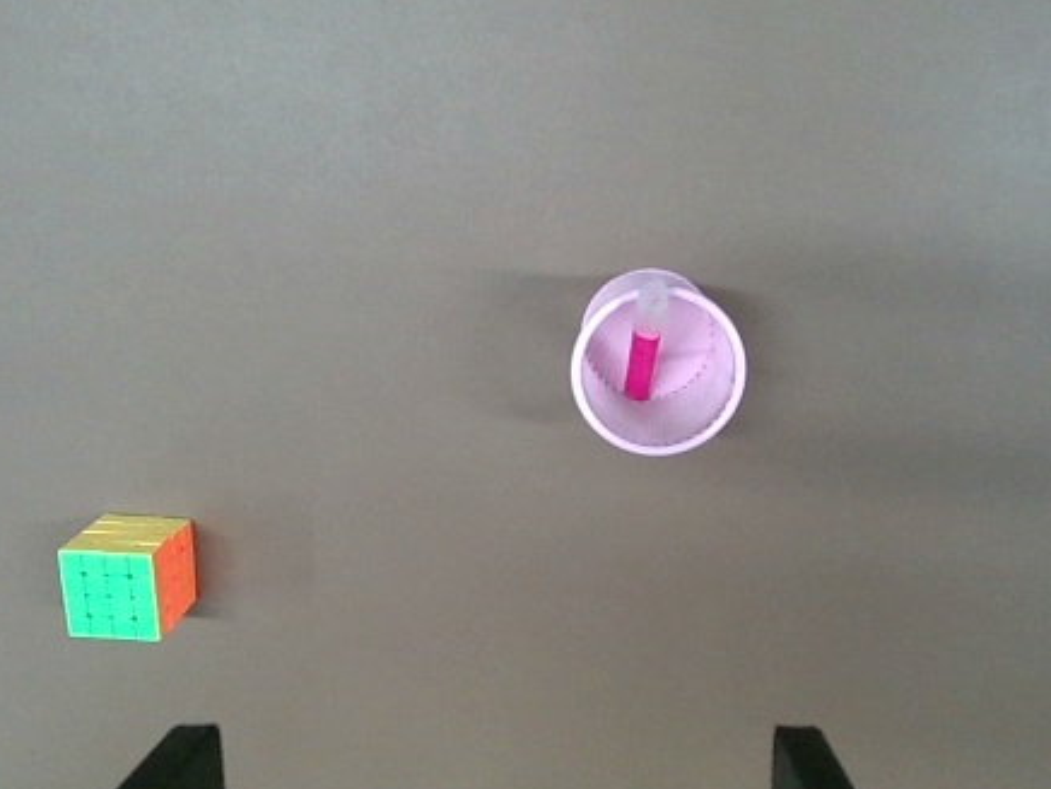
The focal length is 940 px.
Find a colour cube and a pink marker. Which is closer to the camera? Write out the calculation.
Colour cube: at (126, 575), depth: about 57.1 cm
Pink marker: at (656, 297), depth: about 45.8 cm
Comparison: 45.8 < 57.1
Answer: pink marker
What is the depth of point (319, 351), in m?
0.586
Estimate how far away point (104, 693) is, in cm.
66.3
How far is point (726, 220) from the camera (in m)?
0.556
